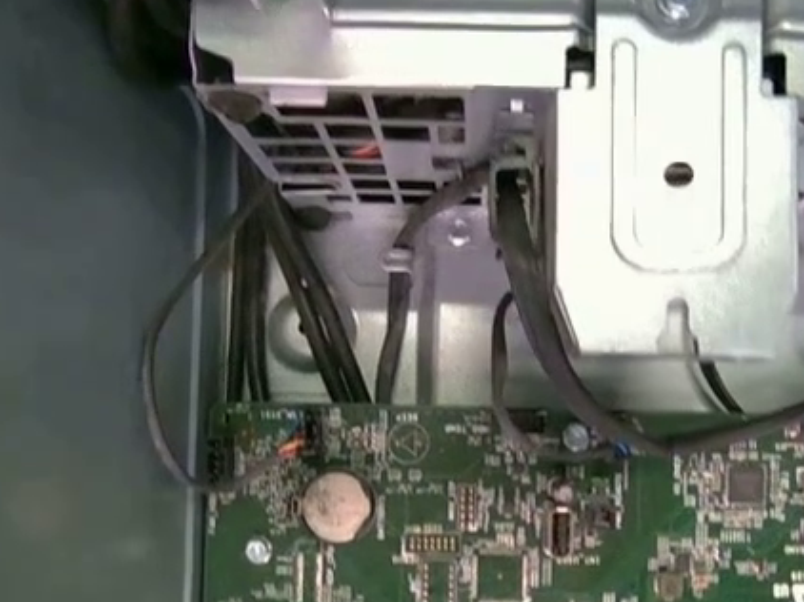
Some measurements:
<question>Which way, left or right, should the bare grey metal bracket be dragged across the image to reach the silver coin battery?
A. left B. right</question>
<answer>A</answer>
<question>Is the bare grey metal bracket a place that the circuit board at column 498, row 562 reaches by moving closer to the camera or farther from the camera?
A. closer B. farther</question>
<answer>A</answer>
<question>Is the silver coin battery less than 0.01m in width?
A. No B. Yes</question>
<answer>A</answer>
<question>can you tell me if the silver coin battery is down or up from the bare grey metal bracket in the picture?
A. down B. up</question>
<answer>A</answer>
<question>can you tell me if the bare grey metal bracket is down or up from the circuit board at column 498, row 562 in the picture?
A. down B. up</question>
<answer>B</answer>
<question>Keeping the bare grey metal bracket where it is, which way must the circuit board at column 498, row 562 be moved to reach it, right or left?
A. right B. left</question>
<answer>A</answer>
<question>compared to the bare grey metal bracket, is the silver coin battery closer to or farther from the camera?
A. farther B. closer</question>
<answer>A</answer>
